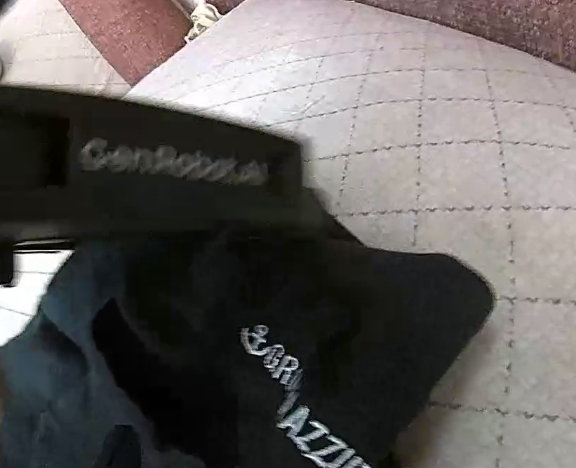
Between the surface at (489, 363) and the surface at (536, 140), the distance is 9.9cm.
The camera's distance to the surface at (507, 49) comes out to 21.4cm.
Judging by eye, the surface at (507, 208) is 14.0cm from the camera.
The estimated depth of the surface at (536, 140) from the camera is 15.4cm.
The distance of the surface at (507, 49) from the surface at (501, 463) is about 22.2cm.
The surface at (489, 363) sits 10.9cm from the camera.
